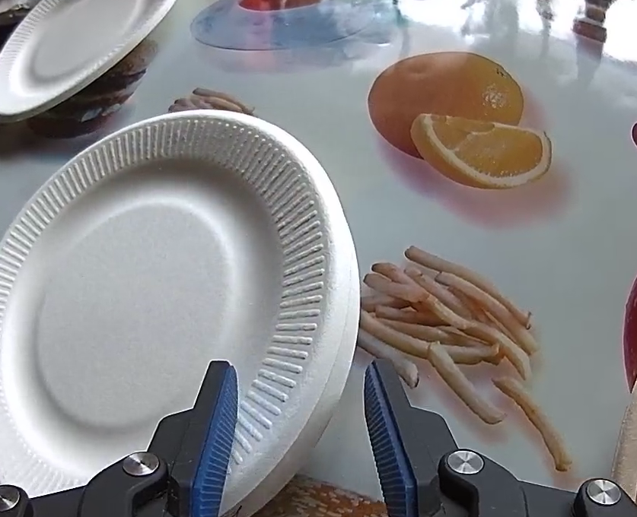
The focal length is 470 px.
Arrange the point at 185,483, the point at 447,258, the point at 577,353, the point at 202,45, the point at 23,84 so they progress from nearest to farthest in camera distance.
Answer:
the point at 185,483 → the point at 577,353 → the point at 447,258 → the point at 202,45 → the point at 23,84

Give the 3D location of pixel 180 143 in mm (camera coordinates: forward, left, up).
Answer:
(173, 53, 45)

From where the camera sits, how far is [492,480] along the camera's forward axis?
0.230 ft

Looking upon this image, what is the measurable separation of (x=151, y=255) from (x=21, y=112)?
0.163 metres

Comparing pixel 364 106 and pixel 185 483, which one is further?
pixel 364 106

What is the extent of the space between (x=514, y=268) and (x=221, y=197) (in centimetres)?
10.3

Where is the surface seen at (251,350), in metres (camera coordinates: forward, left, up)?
(0.137, 0.020, -0.028)

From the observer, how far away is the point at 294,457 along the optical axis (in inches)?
4.60

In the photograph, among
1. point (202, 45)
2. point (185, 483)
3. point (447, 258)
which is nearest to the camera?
point (185, 483)

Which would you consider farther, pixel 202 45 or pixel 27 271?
pixel 202 45

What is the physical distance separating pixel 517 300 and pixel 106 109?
0.737 feet

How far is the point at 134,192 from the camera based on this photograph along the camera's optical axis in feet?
0.583

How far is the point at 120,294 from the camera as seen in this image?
6.43 inches

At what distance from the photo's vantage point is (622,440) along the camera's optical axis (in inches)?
3.06

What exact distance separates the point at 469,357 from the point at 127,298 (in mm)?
120

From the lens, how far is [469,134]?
0.171m

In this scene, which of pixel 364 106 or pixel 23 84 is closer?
pixel 364 106

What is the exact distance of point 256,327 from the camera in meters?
0.139

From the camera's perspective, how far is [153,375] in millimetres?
147

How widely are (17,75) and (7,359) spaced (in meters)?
0.229

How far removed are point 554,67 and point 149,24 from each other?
21.5 centimetres

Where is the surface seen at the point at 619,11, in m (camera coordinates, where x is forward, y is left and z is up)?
(0.184, -0.160, 0.128)

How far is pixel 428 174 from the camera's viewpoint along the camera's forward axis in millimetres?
167
